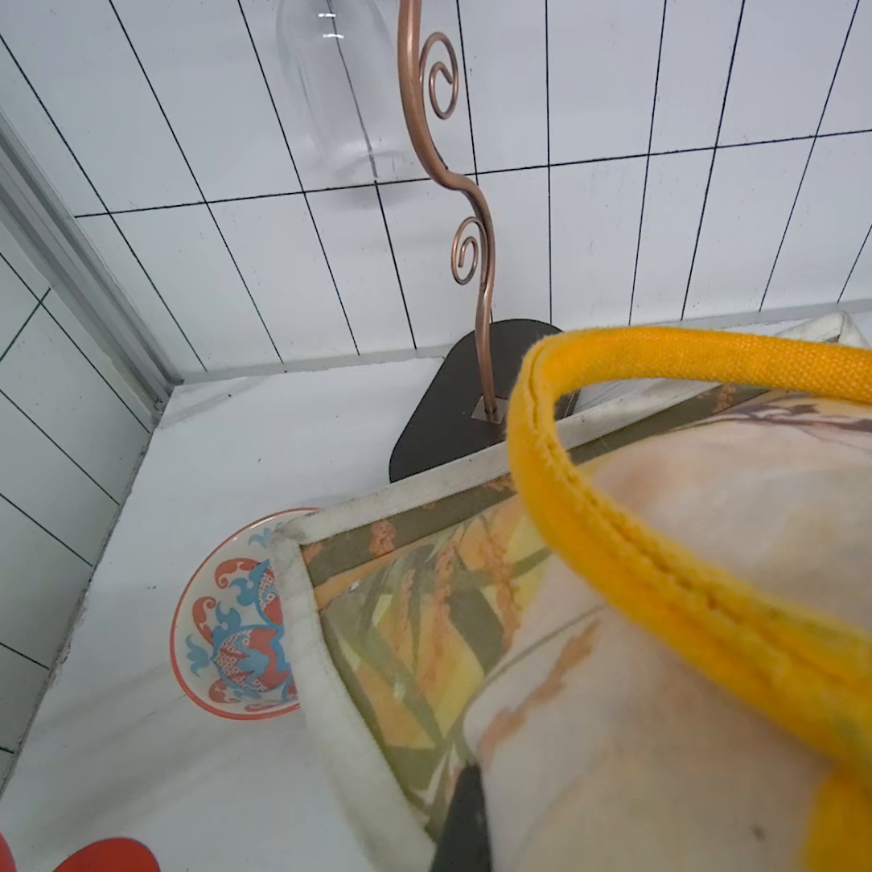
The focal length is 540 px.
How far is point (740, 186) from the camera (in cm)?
43.2
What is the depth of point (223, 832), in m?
0.284
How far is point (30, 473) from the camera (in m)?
0.393
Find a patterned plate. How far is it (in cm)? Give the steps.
Location: (227, 625)
Edge pixels: (230, 718), (245, 527)
Size in pixels = √((245 − 230)² + (718 − 527)²) = 192 px
True size ≈ 10.5 cm
Distance = focal length × true size ÷ size in pixels = 540 × 10.5 ÷ 192 = 29.5 cm
